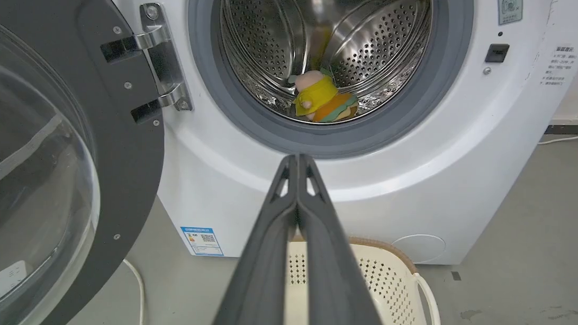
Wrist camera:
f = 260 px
Q1. the depth at the surface at (449, 206) (centimeters)?
A1. It's roughly 42.8cm from the lens.

Q2. Under 60cm from the camera, the surface at (82, 32)? Reply YES or NO.
A2. YES

Q3. Give me the depth of the surface at (200, 247). (Unit: centimeters)
A3. The camera is 59.9cm from the surface at (200, 247).

Q4. Could you check which is nearer to the camera, the surface at (85, 251) or the surface at (414, 223)?
A4. The surface at (85, 251) is closer to the camera.

Q5. Depth of the surface at (44, 116) from the viewer (centimeters)?
A5. It's roughly 24.3cm from the lens.

Q6. How much distance lies between the surface at (414, 223) and the surface at (62, 16), point to point (centimeters)?
A6. Close to 55.1cm.

Q7. From the camera, how far is the surface at (62, 16) (centimeters)?
A7. About 22.4cm from the camera.

Q8. Tell me the distance between the surface at (44, 116) and the surface at (82, 32). (Unit: centimeters)
A8. 8.7cm or so.

